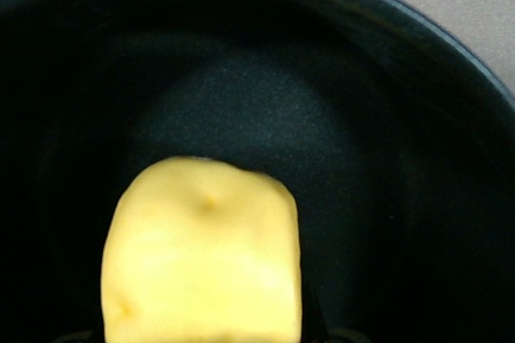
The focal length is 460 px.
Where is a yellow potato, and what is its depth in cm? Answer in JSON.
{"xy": [202, 272], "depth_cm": 10.9}
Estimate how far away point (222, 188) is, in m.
0.12
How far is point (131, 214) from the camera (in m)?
0.11
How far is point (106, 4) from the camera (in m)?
0.11
